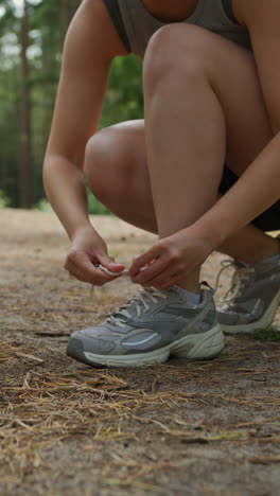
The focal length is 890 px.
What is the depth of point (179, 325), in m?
1.49
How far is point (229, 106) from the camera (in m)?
1.50
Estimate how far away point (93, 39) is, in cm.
162.7
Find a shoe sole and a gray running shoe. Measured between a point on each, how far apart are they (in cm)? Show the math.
Shoe sole: pixel (156, 356), depth ~ 148.0 cm
Gray running shoe: pixel (152, 332), depth ~ 147.7 cm
Gap across the image ~ 4.2 cm
Depth gap = 148.0 - 147.7 = 0.3 cm
Distance = sqrt(gap across the image**2 + depth gap**2) = sqrt(4.2**2 + 0.3**2) = 4.2 cm
